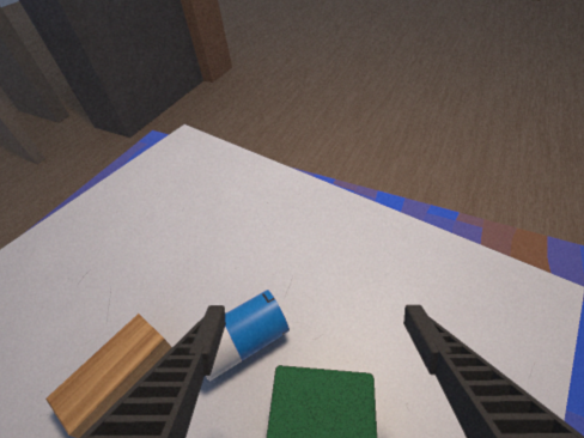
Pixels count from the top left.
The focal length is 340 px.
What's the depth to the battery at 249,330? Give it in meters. Around 0.231 m
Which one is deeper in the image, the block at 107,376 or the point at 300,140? The point at 300,140
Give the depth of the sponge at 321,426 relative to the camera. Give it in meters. Around 0.190 m
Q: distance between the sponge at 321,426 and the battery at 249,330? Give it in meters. Around 0.070 m
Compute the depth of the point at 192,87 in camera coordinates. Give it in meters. Around 1.920 m
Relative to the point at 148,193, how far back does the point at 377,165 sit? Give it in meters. Around 1.011 m
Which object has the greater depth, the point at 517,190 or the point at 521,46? The point at 521,46
